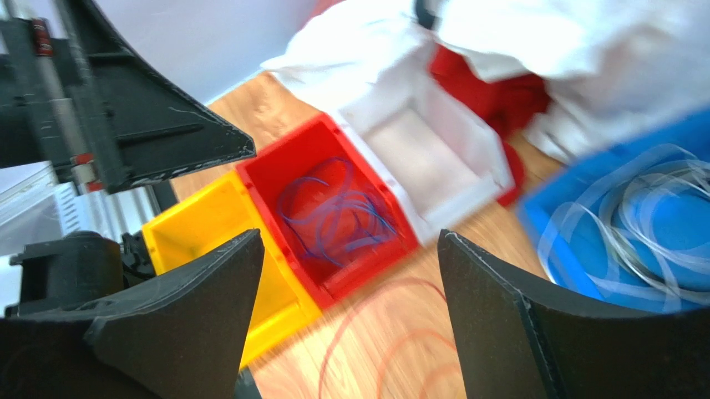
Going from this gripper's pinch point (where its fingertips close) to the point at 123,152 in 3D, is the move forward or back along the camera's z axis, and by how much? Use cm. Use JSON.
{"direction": "forward", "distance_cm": 2.5}

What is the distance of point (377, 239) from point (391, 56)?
196 millimetres

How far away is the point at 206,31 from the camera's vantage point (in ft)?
1.747

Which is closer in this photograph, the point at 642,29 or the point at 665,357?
the point at 665,357

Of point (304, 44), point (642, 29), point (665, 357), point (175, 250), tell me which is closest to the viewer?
point (665, 357)

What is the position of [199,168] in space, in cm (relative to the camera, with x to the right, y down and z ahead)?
(-8.5, -1.7, 20.2)

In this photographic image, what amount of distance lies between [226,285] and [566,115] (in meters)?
0.395

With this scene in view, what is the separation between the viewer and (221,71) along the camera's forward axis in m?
0.589

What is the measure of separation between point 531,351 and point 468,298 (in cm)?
3.9

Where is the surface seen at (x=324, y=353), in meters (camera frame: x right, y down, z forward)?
(-0.027, 0.163, 0.374)

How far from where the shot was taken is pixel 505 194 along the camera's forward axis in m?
0.397

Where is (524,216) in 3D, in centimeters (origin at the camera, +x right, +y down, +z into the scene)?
(16.9, 1.8, 34.7)

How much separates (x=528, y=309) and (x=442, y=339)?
12.37 inches

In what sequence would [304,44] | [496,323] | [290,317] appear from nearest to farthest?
[496,323]
[290,317]
[304,44]

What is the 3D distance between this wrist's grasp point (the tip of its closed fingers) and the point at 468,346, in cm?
6.1

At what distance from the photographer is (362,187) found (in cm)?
42.3

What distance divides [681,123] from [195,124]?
0.375m

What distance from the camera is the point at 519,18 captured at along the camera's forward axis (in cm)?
17.6

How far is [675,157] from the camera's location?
0.347 m

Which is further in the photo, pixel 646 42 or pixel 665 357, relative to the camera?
pixel 646 42

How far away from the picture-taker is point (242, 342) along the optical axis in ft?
0.410

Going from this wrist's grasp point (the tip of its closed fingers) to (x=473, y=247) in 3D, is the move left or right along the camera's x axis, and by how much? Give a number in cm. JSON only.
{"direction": "right", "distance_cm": 4.1}

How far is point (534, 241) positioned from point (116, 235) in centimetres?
51.5

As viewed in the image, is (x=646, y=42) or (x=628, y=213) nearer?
(x=646, y=42)

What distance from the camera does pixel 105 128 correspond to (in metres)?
0.162

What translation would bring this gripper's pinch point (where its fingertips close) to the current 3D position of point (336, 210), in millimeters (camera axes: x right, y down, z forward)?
(-16, -2, 288)

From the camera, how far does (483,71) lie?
249mm
